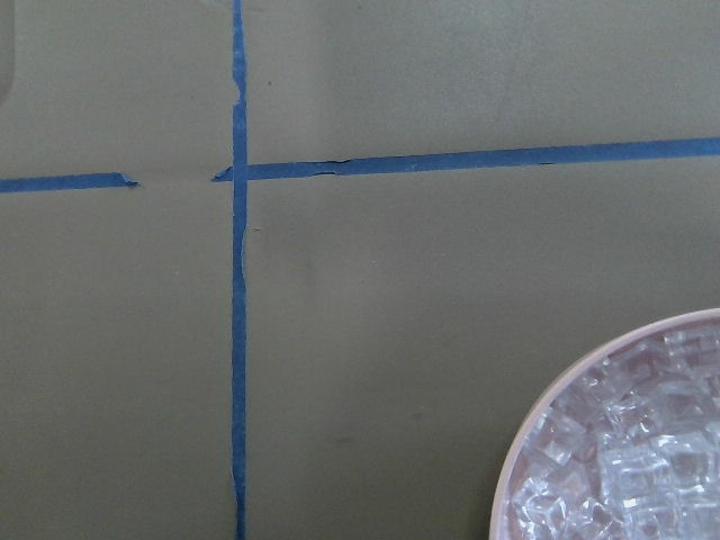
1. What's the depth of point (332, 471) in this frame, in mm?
About 326mm from the camera.
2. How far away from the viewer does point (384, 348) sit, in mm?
Its depth is about 322mm.
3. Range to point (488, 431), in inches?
Its depth is about 12.2in.
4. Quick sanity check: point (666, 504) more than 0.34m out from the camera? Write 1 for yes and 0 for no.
0
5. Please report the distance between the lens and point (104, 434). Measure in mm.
355mm, roughly.
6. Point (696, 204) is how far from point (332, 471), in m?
roughly 0.266m
